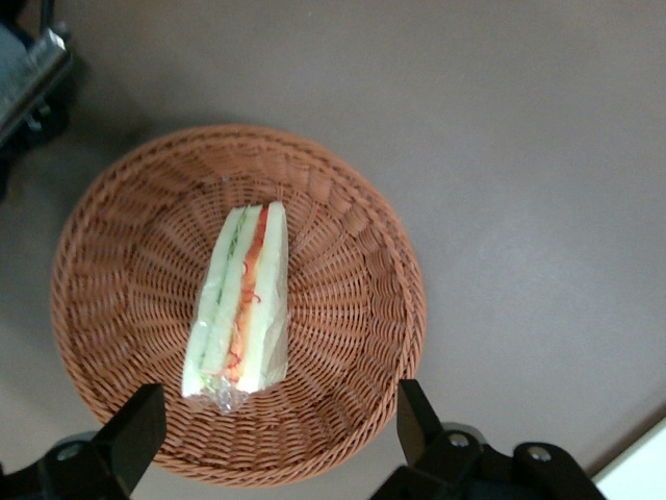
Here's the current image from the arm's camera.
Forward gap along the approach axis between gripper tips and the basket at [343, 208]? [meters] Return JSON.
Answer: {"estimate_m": 0.17}
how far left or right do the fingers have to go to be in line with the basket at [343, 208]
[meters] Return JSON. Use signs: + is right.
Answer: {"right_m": 0.02}
